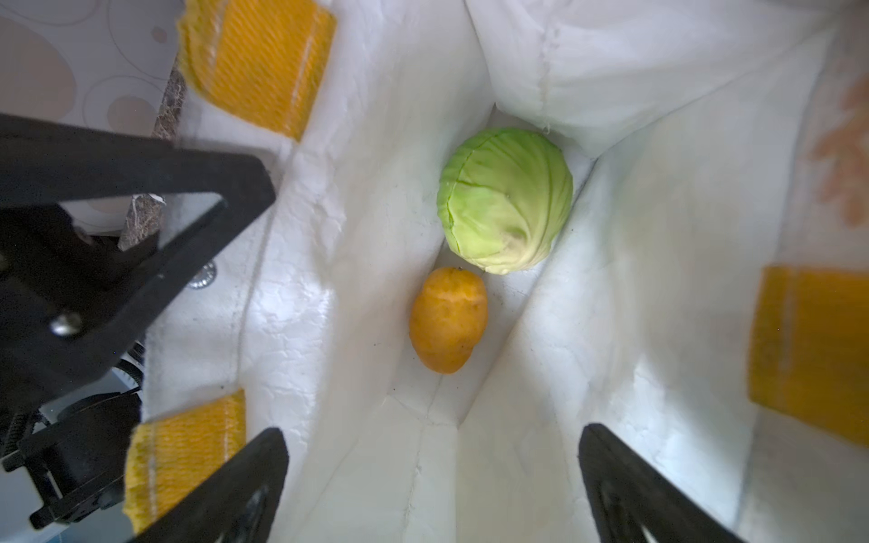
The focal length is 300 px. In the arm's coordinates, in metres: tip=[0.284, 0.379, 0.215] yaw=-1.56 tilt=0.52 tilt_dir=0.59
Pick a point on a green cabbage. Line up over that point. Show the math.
Green cabbage: at (505, 199)
Where the gripper would land: (495, 319)
Gap right in the picture ~ 0.014 m
Gap up in the picture ~ 0.088 m
Picture right, in the arm's axes = (cos(yaw), sin(yaw)) = (cos(-1.56), sin(-1.56)) = (0.011, -1.000)
Picture up, in the arm's axes = (-sin(yaw), cos(yaw)) = (1.000, 0.011)
Move = gap right * picture right + gap up * picture up = 0.014 * (0.011, -1.000) + 0.088 * (1.000, 0.011) = (0.088, -0.013) m
Goal = tip + move = (0.284, 0.379) + (0.088, -0.013) = (0.372, 0.366) m
Distance to move = sqrt(0.088**2 + (-0.013)**2) = 0.089 m
Lined up before moving (within 0.02 m)? 0.089 >= 0.02, so no
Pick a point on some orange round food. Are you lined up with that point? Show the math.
Orange round food: at (448, 319)
Where the gripper would land: (495, 319)
Gap right in the picture ~ -0.031 m
Gap up in the picture ~ 0.008 m
Picture right, in the arm's axes = (cos(yaw), sin(yaw)) = (cos(-1.56), sin(-1.56)) = (0.011, -1.000)
Picture up, in the arm's axes = (-sin(yaw), cos(yaw)) = (1.000, 0.011)
Move = gap right * picture right + gap up * picture up = -0.031 * (0.011, -1.000) + 0.008 * (1.000, 0.011) = (0.008, 0.031) m
Goal = tip + move = (0.284, 0.379) + (0.008, 0.031) = (0.292, 0.410) m
Distance to move = sqrt(0.008**2 + 0.031**2) = 0.032 m
Lined up (within 0.02 m)? 0.032 >= 0.02, so no
